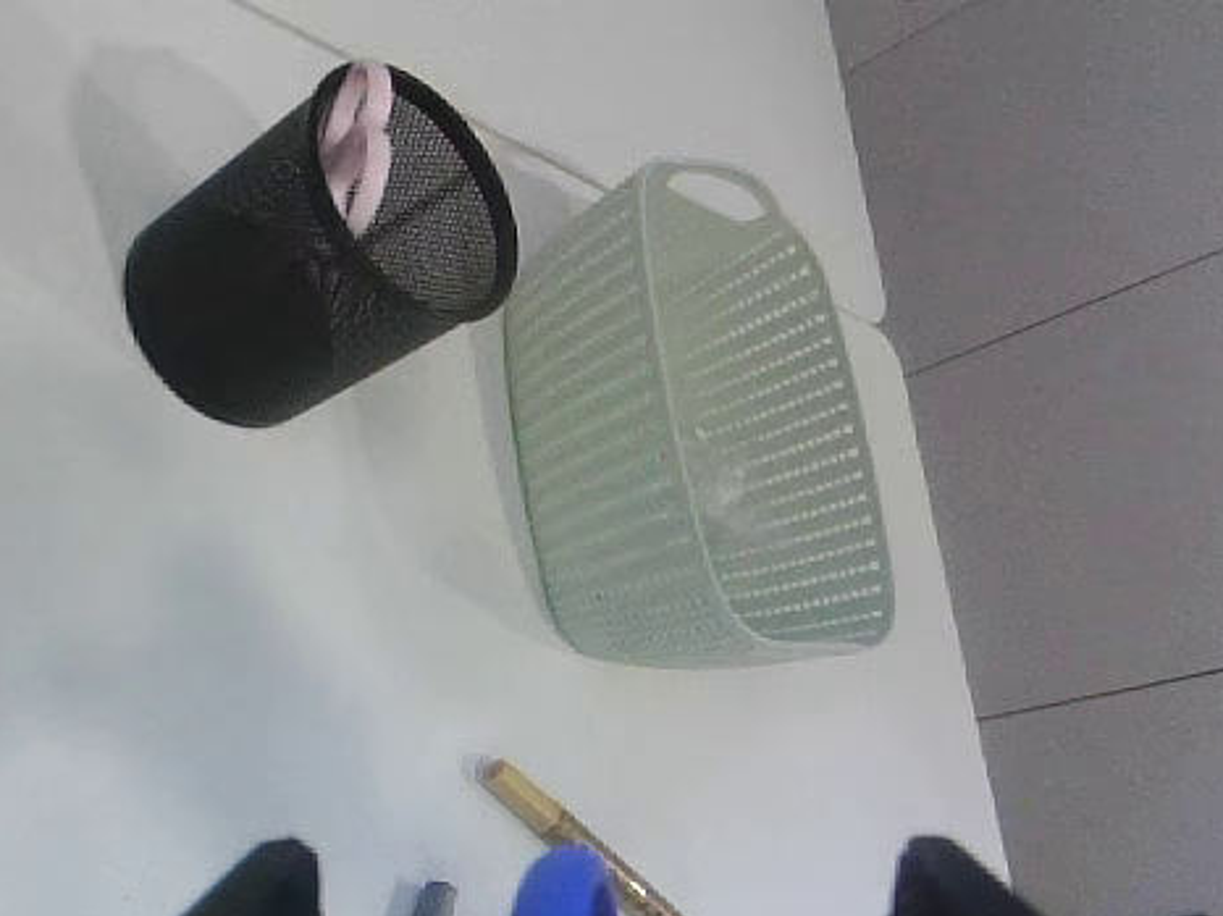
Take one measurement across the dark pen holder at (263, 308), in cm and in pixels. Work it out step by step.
True size ≈ 12.7 cm
Edges: (175, 390), (473, 140)
Apparent size = √((473 − 175)² + (390 − 140)²) = 389 px
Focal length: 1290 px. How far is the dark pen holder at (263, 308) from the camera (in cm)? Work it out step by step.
Depth = focal length × true size / apparent size = 1290 × 12.7 / 389 = 42.1 cm
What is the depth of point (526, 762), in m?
0.509
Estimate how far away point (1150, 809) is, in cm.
127.5
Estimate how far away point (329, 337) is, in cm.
39.6
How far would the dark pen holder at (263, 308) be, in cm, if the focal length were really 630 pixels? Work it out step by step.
Depth = focal length × true size / apparent size = 630 × 12.7 / 389 = 20.6 cm
